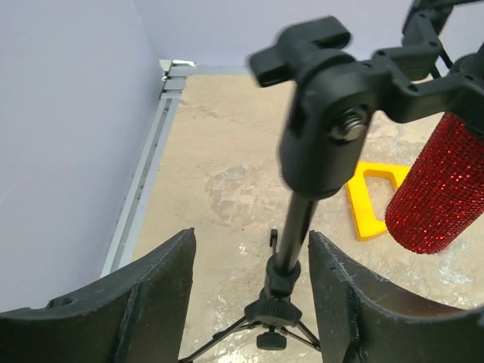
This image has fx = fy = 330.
[request] Estimate the camera's range to the red microphone at (463, 174). I need it in centimeters. Tell me briefly.
[reply] 13.5 centimetres, roughly.
[request] Quick one: lateral offset from the jaws to the red microphone at (463, 174) (centimeters)? Tell me briefly.
[reply] 8.9 centimetres to the right.
